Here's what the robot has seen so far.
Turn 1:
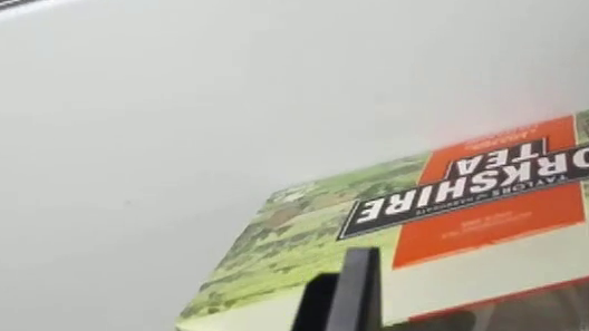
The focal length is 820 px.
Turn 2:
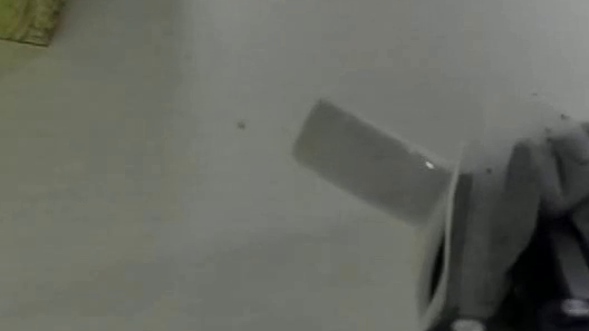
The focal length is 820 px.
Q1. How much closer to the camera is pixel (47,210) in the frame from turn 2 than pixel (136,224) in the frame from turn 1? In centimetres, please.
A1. 16.2 cm

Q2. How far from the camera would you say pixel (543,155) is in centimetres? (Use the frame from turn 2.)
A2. roughly 14.5 cm

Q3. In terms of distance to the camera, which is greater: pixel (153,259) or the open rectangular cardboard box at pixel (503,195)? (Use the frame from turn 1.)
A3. pixel (153,259)

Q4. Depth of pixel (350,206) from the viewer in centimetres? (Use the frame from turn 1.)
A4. roughly 34.9 cm

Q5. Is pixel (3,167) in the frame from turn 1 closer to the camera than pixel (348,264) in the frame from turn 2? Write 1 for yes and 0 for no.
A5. 0

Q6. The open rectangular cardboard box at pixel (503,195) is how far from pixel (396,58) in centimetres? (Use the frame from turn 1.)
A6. roughly 10.5 cm

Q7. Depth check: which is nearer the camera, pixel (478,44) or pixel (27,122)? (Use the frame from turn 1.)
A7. pixel (478,44)

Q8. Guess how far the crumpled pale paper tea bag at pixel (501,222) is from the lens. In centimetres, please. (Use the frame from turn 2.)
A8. roughly 14.6 cm

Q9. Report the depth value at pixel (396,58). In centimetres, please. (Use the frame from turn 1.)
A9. roughly 37.5 cm

